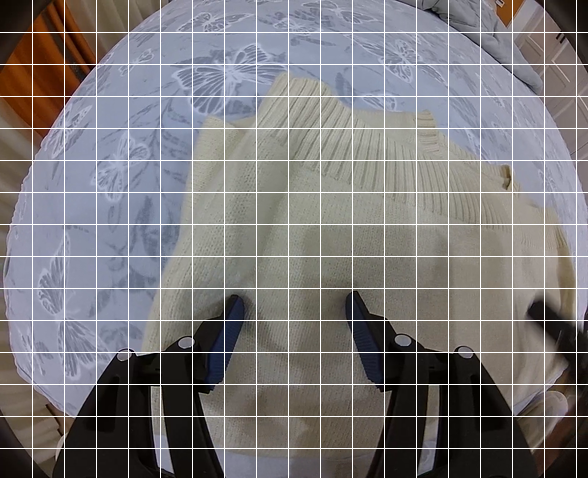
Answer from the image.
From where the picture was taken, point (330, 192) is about fourteen centimetres away.
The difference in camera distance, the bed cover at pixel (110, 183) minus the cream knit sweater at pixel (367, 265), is two centimetres.
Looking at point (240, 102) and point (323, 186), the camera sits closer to point (323, 186).
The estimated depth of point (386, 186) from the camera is fourteen centimetres.
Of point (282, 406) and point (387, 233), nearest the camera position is point (282, 406).
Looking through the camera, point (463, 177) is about sixteen centimetres away.
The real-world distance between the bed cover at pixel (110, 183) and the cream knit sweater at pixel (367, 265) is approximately twenty-two centimetres.
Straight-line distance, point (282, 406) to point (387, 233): twelve centimetres.
